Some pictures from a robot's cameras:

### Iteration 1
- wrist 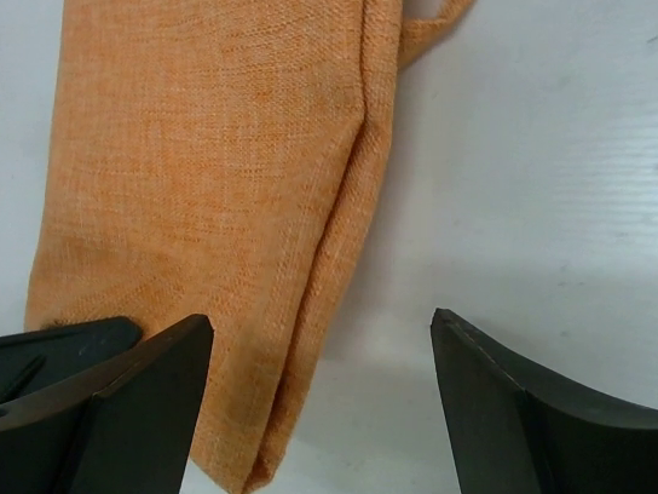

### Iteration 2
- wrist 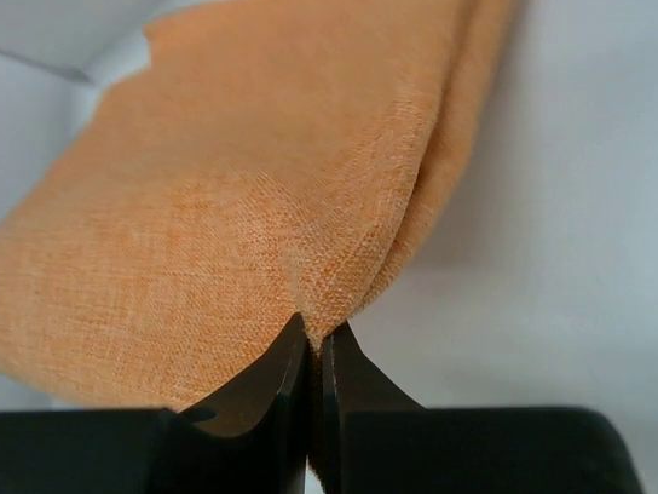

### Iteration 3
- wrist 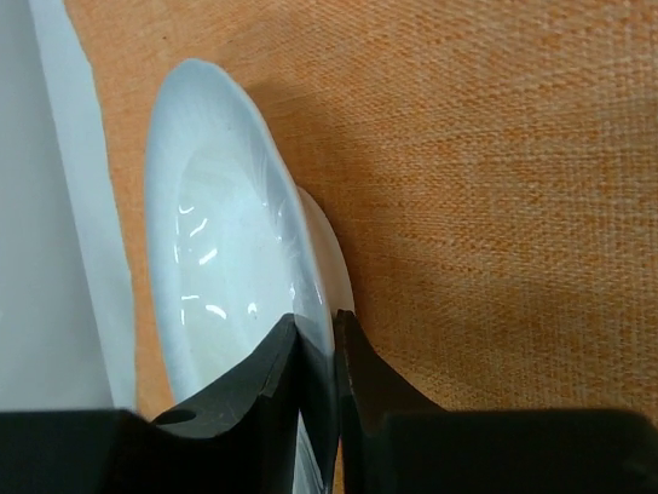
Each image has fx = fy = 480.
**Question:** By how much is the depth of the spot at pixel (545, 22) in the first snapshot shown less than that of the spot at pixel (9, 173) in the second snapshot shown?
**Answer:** 0.572 m

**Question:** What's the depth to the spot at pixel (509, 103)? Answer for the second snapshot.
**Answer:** 0.227 m

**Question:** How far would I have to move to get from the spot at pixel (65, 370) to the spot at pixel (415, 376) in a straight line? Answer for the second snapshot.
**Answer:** 0.164 m

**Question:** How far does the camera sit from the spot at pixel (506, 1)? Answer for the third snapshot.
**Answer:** 0.105 m

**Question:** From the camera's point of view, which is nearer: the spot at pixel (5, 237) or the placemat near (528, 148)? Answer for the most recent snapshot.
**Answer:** the placemat near (528, 148)

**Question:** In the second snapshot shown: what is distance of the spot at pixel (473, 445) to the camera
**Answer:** 0.032 m

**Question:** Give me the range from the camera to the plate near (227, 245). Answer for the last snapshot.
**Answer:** 0.209 m

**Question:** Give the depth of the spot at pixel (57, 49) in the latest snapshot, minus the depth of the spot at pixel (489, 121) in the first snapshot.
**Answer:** 0.310 m

